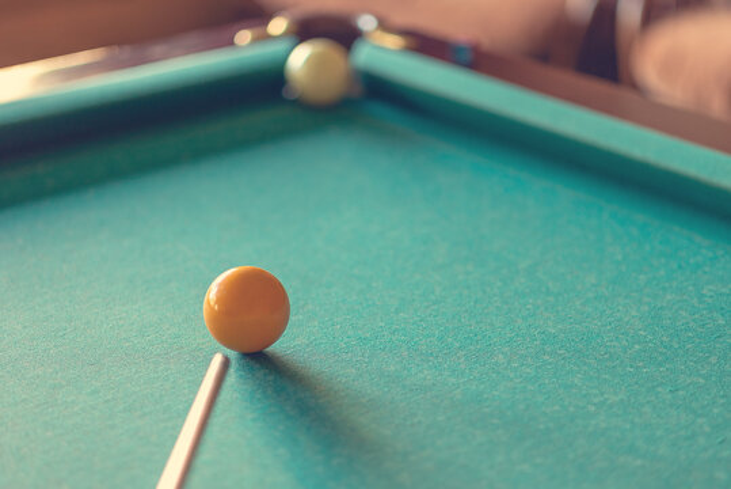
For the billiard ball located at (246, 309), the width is 0.06 m.
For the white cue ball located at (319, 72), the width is 0.07 m.
